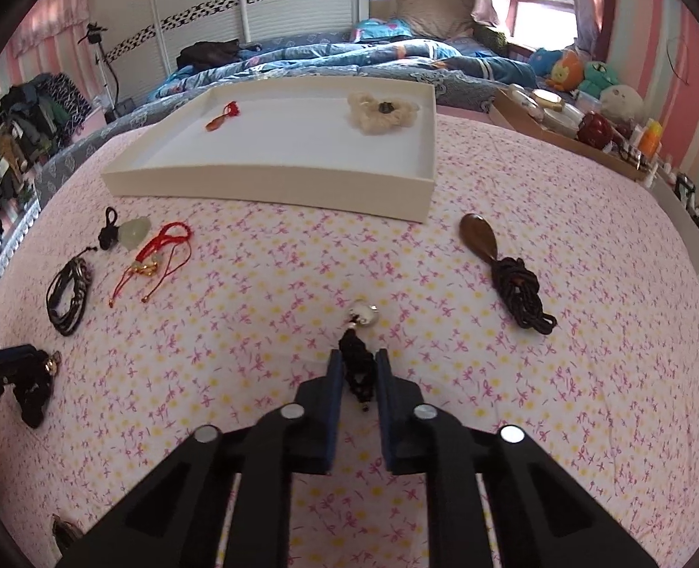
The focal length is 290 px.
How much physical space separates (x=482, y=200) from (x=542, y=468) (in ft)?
0.632

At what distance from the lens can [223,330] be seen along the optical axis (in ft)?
0.461

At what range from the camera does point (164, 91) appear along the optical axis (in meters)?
1.201

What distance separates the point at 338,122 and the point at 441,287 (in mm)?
221

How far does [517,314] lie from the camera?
0.432 feet

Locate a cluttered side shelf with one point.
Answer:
(588, 123)

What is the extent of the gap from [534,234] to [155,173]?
30.7 centimetres

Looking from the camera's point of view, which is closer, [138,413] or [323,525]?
[323,525]

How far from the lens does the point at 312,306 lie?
0.148 m

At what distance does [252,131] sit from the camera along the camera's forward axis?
0.272 meters

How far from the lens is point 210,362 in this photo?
130 mm

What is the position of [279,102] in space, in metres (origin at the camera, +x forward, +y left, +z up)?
(0.323, 0.097, 0.246)

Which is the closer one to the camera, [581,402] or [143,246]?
[581,402]

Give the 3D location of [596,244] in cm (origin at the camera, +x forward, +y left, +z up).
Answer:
(17.2, -20.9, 3.4)

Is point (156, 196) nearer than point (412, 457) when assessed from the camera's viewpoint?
No

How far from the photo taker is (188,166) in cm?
17.7

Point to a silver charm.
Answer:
(363,315)

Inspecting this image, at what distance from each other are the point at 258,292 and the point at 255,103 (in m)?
0.325

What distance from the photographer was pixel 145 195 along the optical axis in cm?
21.5
